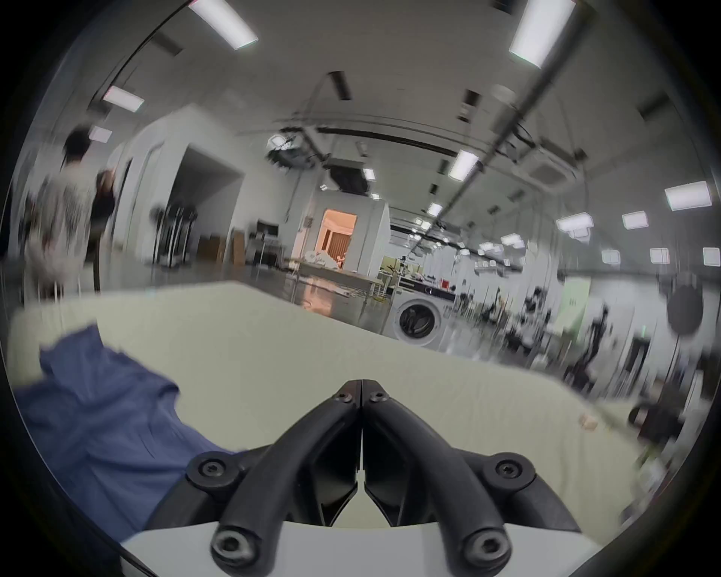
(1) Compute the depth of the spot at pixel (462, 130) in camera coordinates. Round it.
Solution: 434 cm.
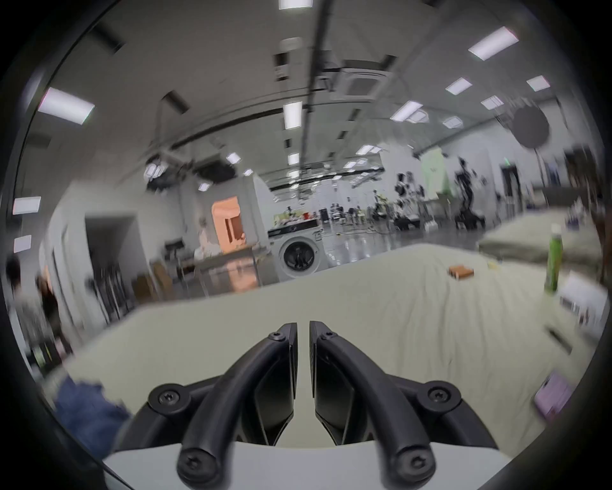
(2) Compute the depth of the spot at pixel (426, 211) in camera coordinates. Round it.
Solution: 534 cm.
